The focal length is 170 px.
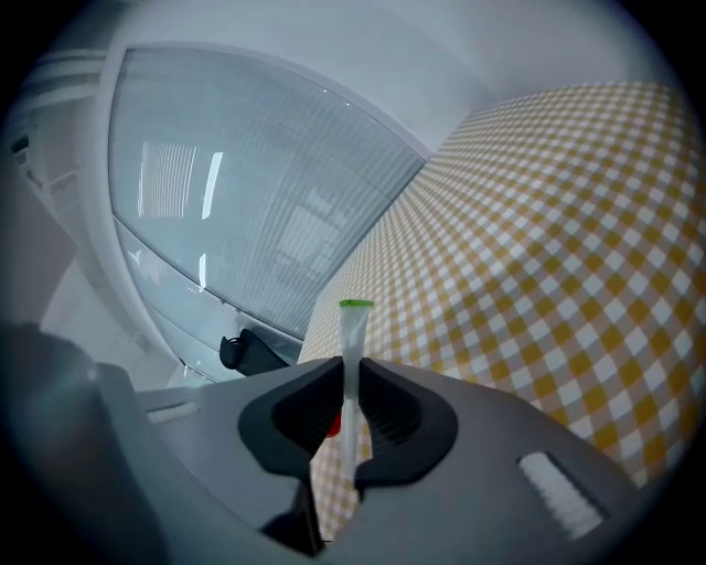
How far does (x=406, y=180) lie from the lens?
428 mm

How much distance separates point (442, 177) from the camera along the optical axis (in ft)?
0.835

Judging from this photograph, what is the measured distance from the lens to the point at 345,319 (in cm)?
9.7

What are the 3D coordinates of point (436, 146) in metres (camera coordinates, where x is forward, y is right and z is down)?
(0.343, 0.218, -0.348)

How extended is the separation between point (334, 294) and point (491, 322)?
40.2cm

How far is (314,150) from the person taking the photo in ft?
1.306

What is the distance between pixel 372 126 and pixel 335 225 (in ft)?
1.025

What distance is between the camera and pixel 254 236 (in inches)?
22.91

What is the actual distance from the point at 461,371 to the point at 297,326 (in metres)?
0.921

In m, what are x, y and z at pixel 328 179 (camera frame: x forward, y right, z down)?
(0.447, -0.074, -0.293)

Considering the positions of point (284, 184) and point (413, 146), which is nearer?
point (413, 146)

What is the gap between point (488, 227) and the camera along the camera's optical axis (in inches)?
5.07

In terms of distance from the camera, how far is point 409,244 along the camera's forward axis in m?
0.246

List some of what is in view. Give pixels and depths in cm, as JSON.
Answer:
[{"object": "straw", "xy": [353, 353], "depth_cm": 9.7}]

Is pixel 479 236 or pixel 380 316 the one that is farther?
pixel 380 316

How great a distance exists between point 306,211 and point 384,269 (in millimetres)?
373

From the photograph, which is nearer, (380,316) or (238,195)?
(380,316)

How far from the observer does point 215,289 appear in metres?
0.793
